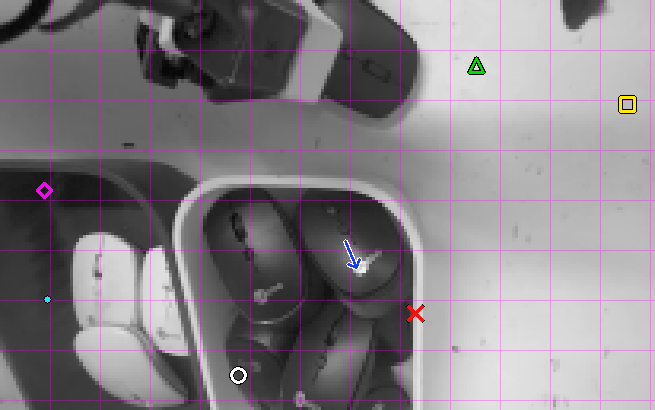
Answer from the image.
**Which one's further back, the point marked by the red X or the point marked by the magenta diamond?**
The point marked by the magenta diamond.

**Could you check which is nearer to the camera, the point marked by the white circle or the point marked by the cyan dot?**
The point marked by the white circle.

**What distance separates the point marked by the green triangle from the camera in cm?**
Approx. 24.0cm.

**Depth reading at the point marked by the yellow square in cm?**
Approx. 21.4cm.

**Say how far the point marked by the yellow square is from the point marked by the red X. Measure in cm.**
Approx. 18.6cm.

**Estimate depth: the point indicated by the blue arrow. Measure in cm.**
Approx. 24.7cm.

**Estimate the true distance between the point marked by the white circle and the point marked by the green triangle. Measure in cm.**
Approx. 27.4cm.

